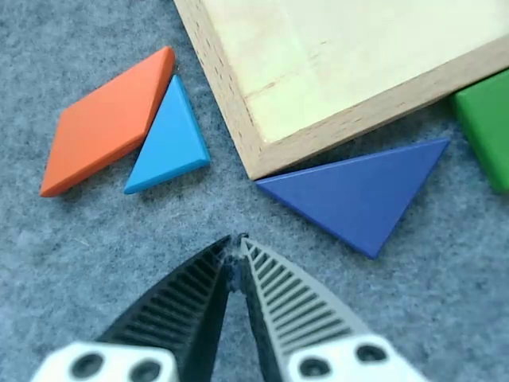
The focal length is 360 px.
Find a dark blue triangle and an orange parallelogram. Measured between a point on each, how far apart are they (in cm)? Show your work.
Dark blue triangle: at (355, 198), depth ≈ 11.9 cm
Orange parallelogram: at (101, 127), depth ≈ 13.7 cm
Gap across the image ≈ 9.5 cm
Depth gap = 13.7 - 11.9 = 1.8 cm
Straight-line distance = √(gap across the image² + depth gap²) = √(9.5² + 1.8²) = 9.7 cm
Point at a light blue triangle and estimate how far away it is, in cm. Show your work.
Location: (173, 150)
Edges: (148, 133), (209, 159)
Size in pixels = √((209 - 148)² + (159 - 133)²) = 66 px
Actual size ≈ 2.5 cm
Depth = focal length × actual size / size in pixels = 360 × 2.5 / 66 = 13.6 cm
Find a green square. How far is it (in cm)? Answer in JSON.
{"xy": [481, 103], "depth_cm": 11.5}
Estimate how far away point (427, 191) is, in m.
0.124
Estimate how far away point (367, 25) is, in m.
0.128
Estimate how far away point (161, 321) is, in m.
0.086
